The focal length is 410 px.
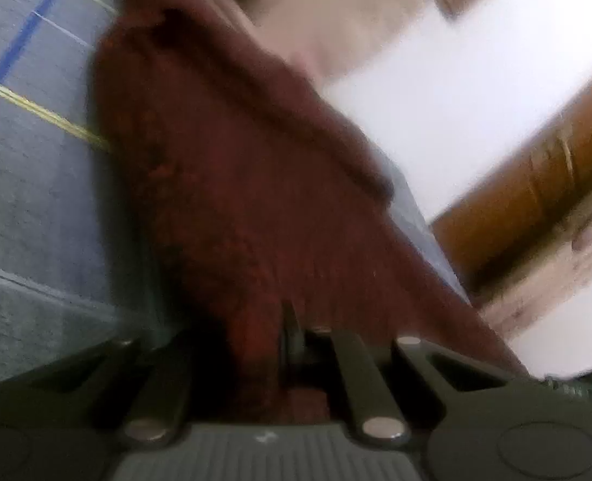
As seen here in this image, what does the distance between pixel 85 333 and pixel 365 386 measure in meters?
0.105

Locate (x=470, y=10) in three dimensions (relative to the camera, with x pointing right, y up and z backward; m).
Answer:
(0.357, 0.447, -0.650)

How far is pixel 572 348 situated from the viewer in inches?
54.44

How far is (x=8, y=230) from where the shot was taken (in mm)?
123

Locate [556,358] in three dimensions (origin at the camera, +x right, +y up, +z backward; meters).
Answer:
(1.125, -0.525, -1.415)

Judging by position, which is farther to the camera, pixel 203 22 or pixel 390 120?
pixel 390 120

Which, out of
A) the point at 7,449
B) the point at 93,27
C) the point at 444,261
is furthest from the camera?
the point at 444,261

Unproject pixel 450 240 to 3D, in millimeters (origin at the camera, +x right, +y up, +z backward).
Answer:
(478, -5, -1178)

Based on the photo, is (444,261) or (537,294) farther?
(537,294)

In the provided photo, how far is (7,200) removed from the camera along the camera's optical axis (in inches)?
5.06

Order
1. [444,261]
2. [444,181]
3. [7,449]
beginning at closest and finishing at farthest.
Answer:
[7,449] → [444,261] → [444,181]

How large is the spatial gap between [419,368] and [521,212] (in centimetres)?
130.7

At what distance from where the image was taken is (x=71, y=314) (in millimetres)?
129

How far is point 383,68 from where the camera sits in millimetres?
735

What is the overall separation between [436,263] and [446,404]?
2.211 feet

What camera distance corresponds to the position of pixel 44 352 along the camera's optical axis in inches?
4.38

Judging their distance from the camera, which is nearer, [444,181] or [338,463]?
[338,463]

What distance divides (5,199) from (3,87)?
0.076 metres

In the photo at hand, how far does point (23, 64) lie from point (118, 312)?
0.156 metres

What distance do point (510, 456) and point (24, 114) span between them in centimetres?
22.3

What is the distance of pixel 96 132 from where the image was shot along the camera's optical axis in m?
0.199

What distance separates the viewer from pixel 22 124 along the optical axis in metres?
0.155

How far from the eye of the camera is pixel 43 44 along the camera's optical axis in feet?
0.654
